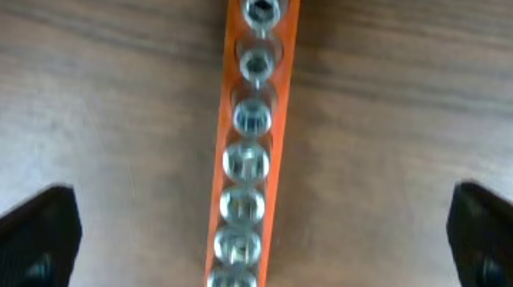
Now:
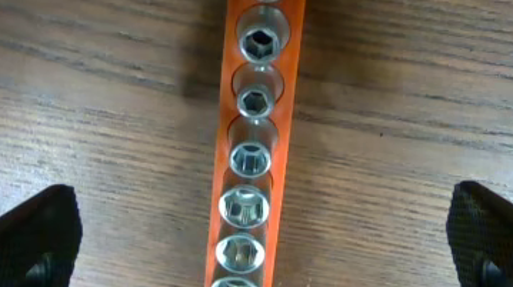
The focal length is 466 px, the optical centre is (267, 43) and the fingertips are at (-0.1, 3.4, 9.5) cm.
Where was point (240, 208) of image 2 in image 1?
[242, 166]
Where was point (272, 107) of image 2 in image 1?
[272, 71]
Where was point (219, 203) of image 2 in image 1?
[222, 159]
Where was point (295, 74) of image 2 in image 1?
[293, 40]
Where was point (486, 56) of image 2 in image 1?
[474, 26]
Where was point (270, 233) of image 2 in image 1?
[270, 189]
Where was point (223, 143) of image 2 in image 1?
[226, 104]
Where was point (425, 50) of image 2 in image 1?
[417, 20]
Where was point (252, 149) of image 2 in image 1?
[253, 109]
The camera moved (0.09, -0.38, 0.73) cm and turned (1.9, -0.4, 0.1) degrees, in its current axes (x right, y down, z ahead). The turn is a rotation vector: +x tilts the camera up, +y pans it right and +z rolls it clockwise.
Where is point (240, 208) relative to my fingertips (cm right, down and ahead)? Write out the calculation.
Match in image 1: (242, 166)
Lens distortion: small
With the camera's turn undone = (242, 166) rotated by (-1.9, 0.4, -0.1) degrees = (245, 183)
Shift in y = 183 - 208 = -25 px
Pixels from centre = 183 - 43 = 140 px
Depth = (focal length * move down - pixels from centre * move ahead) / shift = (466 * (-0.38) - 140 * 0.73) / (-25) = (-177.08 - 102.2) / (-25) = -279.28 / (-25) = 11.2 cm
Right of the camera = (x - centre x) * depth / focal length = (240 - 267) * 11.2 / 466 = -0.6 cm
Down from the camera = (y - centre y) * depth / focal length = (208 - 43) * 11.2 / 466 = 4.0 cm
From the fingertips = (right, down, depth) - fingertips = (-0.6, 4.0, 11.2) - (-0.1, 3.4, 9.5) = (-0.5, 0.6, 1.7) cm
Would the fingertips close on that exact spot? maybe
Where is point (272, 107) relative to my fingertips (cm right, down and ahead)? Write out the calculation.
Match in image 1: (272, 71)
Lens distortion: small
With the camera's turn undone = (272, 71) rotated by (-1.9, 0.4, -0.1) degrees = (275, 87)
Shift in y = 87 - 107 = -20 px
Pixels from centre = 87 - 43 = 44 px
Depth = (focal length * move down - pixels from centre * move ahead) / shift = (466 * (-0.38) - 44 * 0.73) / (-20) = (-177.08 - 32.12) / (-20) = -209.2 / (-20) = 10.5 cm
Right of the camera = (x - centre x) * depth / focal length = (272 - 267) * 10.5 / 466 = 0.1 cm
Down from the camera = (y - centre y) * depth / focal length = (107 - 43) * 10.5 / 466 = 1.4 cm
From the fingertips = (right, down, depth) - fingertips = (0.1, 1.4, 10.5) - (-0.1, 3.4, 9.5) = (0.2, -2.0, 1.0) cm
Would the fingertips close on that exact spot? no
